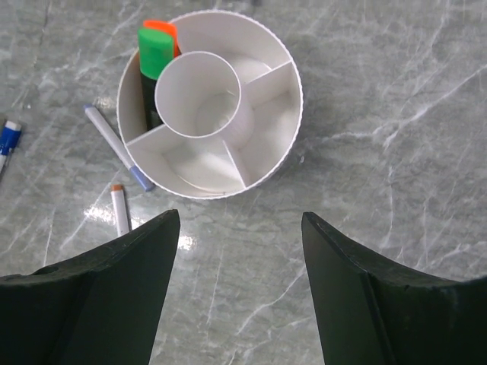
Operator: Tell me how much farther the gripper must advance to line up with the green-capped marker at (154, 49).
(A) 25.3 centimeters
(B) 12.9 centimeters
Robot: (B)
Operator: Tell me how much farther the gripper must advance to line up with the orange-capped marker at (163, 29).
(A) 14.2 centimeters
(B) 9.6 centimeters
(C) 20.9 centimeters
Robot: (A)
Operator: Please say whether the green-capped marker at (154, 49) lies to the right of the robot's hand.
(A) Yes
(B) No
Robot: (B)
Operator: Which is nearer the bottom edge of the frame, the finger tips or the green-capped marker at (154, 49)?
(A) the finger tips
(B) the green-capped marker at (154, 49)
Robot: (A)
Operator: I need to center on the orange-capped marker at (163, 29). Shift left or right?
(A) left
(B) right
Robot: (A)
